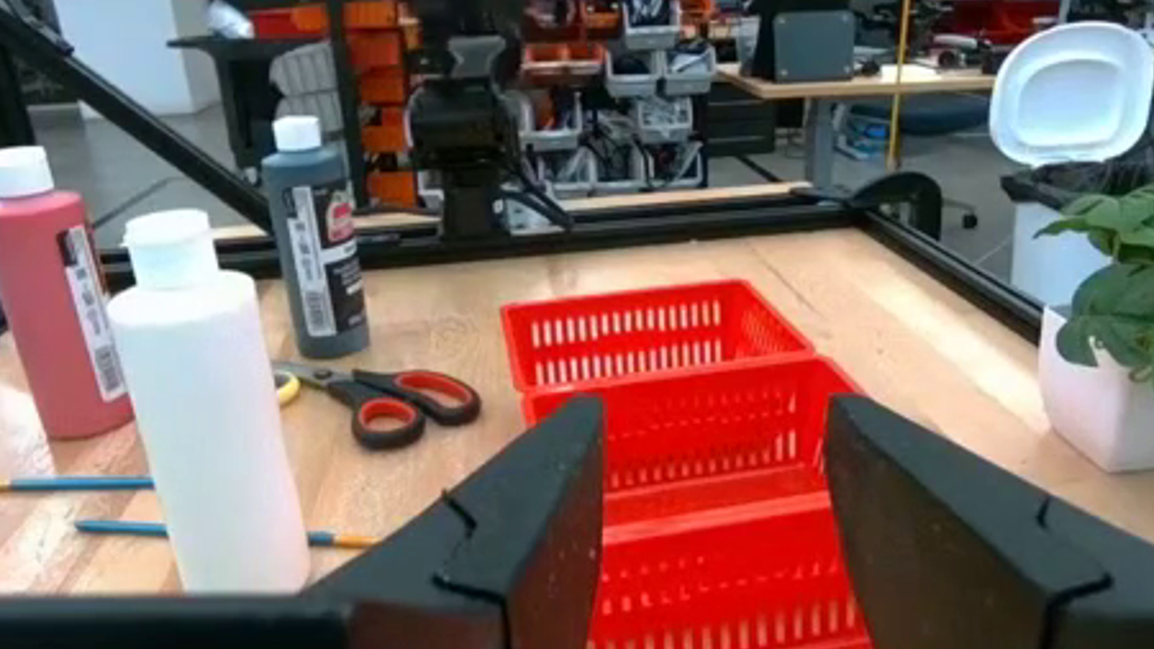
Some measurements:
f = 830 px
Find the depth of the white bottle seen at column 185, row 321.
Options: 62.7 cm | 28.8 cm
28.8 cm

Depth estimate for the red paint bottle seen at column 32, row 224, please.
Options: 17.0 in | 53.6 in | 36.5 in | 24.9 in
17.0 in

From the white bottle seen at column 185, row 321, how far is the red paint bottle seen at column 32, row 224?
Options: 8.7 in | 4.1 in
8.7 in

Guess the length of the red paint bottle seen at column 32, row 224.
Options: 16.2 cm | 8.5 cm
16.2 cm

